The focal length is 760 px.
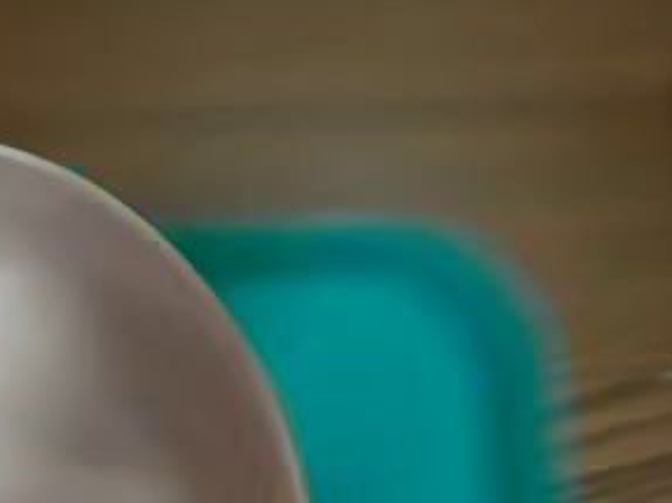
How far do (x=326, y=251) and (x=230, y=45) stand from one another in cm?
7.2

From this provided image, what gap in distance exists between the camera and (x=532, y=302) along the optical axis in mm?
248

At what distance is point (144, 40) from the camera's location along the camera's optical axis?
9.23 inches

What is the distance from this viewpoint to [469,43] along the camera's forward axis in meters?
0.260

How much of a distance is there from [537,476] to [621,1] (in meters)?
0.168

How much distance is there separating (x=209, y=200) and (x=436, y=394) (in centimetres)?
9.1

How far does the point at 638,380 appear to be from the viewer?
0.251m

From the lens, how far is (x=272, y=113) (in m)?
0.240

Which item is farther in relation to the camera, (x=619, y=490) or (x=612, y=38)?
(x=612, y=38)

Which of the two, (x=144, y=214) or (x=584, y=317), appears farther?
(x=584, y=317)

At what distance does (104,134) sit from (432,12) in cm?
11.5

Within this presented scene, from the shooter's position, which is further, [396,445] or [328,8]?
[328,8]

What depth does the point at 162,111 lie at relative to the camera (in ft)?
0.760

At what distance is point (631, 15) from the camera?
0.904 feet

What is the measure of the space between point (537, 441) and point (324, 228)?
0.306 feet

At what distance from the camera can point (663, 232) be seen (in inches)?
10.33

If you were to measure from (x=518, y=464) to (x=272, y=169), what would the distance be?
11.8 cm

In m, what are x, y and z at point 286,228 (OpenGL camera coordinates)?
(-0.015, 0.007, -0.233)

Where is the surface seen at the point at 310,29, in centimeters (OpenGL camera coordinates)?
(-0.9, 7.1, -24.8)

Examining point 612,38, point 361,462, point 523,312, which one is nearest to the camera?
point 361,462

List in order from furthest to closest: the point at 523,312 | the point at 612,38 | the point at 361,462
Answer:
the point at 612,38 > the point at 523,312 > the point at 361,462

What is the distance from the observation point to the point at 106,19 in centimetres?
23.3

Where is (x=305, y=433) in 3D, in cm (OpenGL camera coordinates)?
(-0.9, -5.4, -22.1)
